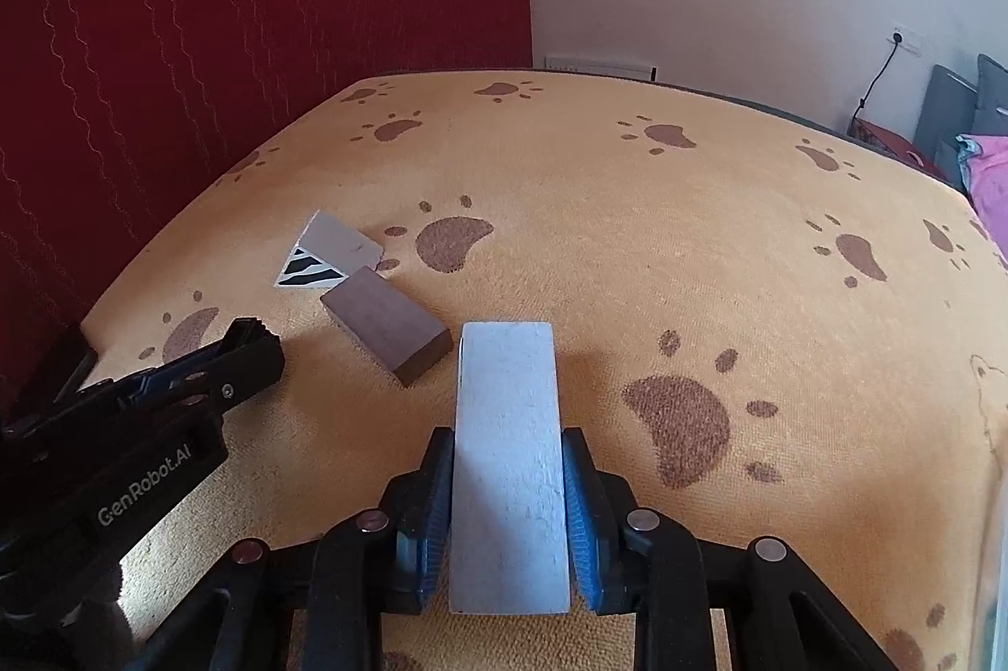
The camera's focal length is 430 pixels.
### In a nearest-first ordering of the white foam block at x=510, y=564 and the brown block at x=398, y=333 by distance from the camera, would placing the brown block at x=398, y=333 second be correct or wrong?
Correct

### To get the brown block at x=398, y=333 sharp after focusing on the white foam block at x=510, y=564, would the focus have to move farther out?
Yes

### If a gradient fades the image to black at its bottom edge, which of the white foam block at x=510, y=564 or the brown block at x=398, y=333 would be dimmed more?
The white foam block

